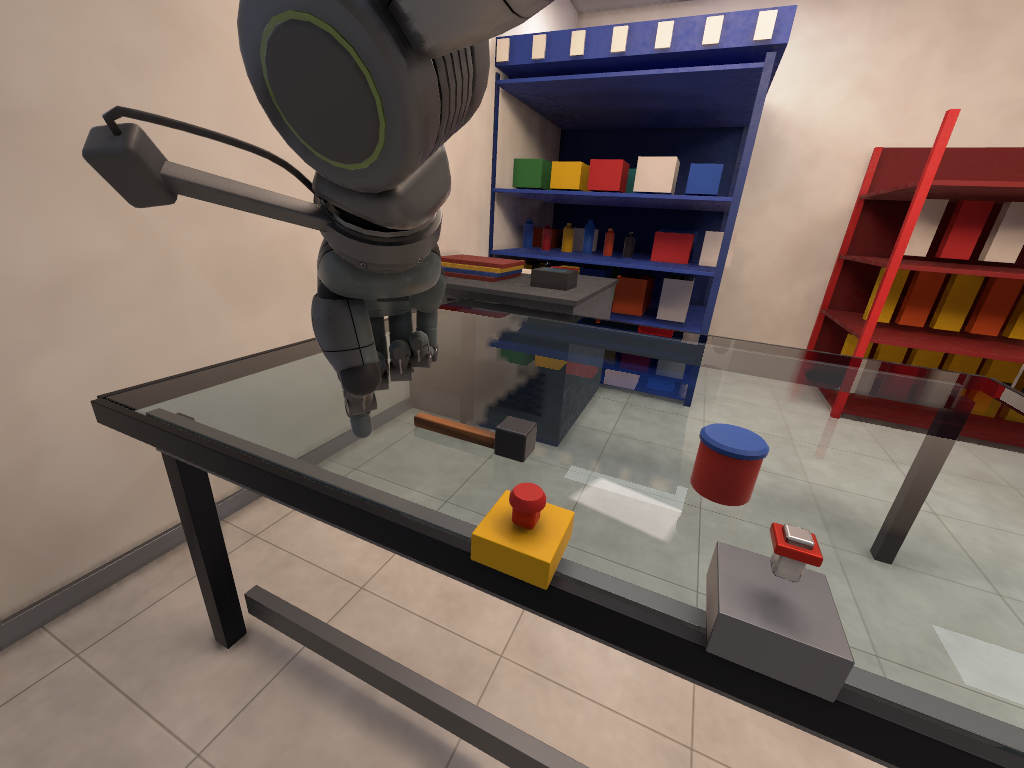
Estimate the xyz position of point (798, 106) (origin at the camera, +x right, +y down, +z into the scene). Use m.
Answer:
(2.542, -2.462, 3.683)

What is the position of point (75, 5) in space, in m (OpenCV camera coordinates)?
(-1.147, -0.995, 1.091)

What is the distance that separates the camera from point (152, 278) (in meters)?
1.367

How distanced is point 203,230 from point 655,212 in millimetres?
3973

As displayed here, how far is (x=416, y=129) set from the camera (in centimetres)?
14.8

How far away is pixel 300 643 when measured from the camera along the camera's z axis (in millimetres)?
1191

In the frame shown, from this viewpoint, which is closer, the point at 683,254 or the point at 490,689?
the point at 490,689

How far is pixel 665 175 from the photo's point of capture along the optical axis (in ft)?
10.183

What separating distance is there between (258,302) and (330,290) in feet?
5.765

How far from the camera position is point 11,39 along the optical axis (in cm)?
100.8

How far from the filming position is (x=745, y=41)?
2376 millimetres

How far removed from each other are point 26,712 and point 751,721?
75.34 inches

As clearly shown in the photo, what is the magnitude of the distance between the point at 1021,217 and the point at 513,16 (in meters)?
4.404

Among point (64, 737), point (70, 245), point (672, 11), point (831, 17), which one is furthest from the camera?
point (672, 11)

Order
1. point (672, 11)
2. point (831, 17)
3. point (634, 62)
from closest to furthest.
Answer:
point (634, 62) < point (831, 17) < point (672, 11)

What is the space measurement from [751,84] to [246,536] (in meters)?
3.788

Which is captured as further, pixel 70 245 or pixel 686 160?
pixel 686 160

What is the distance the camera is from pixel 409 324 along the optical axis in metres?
0.351

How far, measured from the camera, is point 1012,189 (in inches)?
98.39

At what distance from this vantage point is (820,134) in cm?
368.2

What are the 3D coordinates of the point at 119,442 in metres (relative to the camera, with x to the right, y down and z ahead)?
(-1.301, 0.194, 1.376)

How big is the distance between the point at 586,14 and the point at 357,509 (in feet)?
17.287

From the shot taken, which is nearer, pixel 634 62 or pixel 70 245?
pixel 70 245
